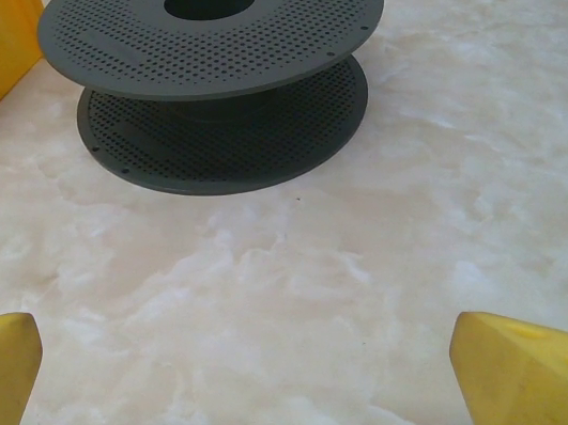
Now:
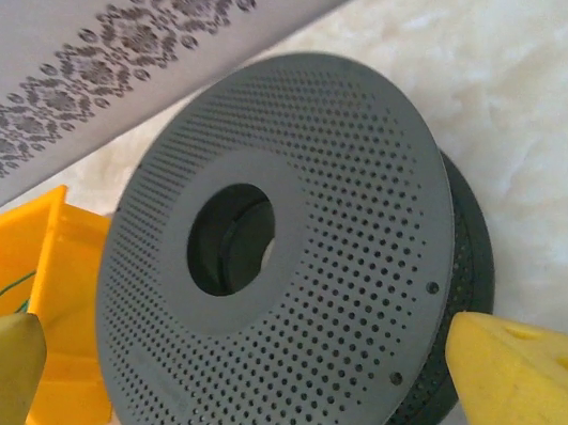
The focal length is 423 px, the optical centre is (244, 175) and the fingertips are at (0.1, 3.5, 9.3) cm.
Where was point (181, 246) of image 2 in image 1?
out of view
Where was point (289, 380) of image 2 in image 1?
[247, 50]
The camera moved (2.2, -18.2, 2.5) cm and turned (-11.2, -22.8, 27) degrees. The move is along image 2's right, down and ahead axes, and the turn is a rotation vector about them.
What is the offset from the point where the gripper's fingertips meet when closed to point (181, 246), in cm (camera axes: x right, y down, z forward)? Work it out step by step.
In image 1: out of view, so can't triangulate
Depth by eye ≈ 21.5 cm
Right of the camera = (x − centre x) × depth / focal length = (181 − 244) × 21.5 / 423 = -3.2 cm
Down from the camera = (y − centre y) × depth / focal length = (246 − 175) × 21.5 / 423 = 3.6 cm
Offset = (right, down, depth) − fingertips = (-3.2, 3.6, 21.5) − (0.1, 3.5, 9.3) = (-3.3, 0.1, 12.2) cm
Between the fingers? no
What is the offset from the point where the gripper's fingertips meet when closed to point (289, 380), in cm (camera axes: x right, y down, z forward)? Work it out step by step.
In image 1: (247, 50)
Lens distortion: small
Corrected for the turn = (247, 50) rotated by (11.2, 22.8, -27) degrees = (336, -83)
Disparity in y = -83 − 380 = -463 px
Pixels from centre = -83 − 175 = -258 px
Depth = (focal length × move down − pixels from centre × move ahead) / disparity = (423 × (-18.2) − (-258) × 2.5) / (-463) = (-7698.6 − (-645)) / (-463) = -7053.6 / (-463) = 15.2 cm
Right of the camera = (x − centre x) × depth / focal length = (289 − 244) × 15.2 / 423 = 1.6 cm
Down from the camera = (y − centre y) × depth / focal length = (380 − 175) × 15.2 / 423 = 7.4 cm
Offset = (right, down, depth) − fingertips = (1.6, 7.4, 15.2) − (0.1, 3.5, 9.3) = (1.5, 3.9, 5.9) cm
Between the fingers? no
